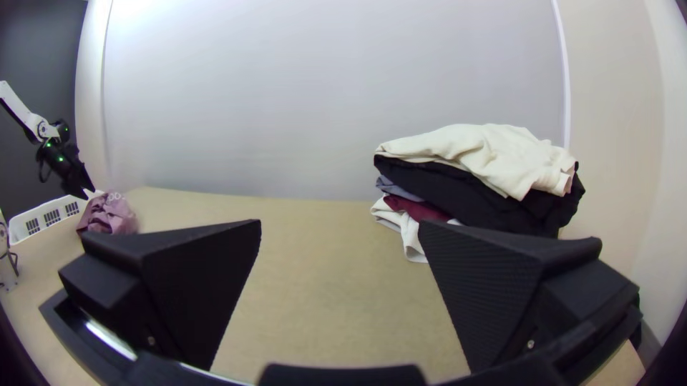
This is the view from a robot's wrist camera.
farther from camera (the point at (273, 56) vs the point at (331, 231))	point at (273, 56)
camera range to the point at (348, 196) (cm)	67.7
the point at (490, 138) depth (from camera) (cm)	28.1
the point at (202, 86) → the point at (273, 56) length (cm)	26.8
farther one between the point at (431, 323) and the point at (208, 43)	point at (208, 43)
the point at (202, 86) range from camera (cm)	67.1
